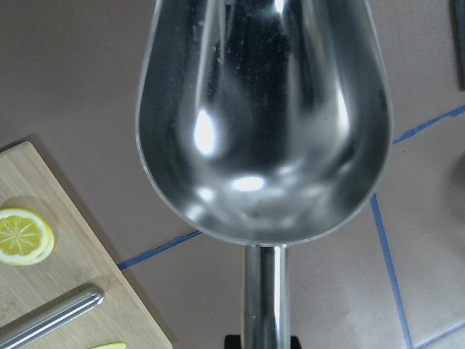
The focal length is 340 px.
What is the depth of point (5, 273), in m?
0.368
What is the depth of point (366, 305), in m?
0.525
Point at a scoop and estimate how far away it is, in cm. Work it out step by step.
Location: (264, 123)
Opposite edges: (147, 174), (381, 174)
Apparent span = 381 - 147 = 234 px
True span ≈ 10.1 cm
Distance = focal length × true span / apparent span = 340 × 10.1 / 234 = 14.7 cm
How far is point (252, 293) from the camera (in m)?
0.124
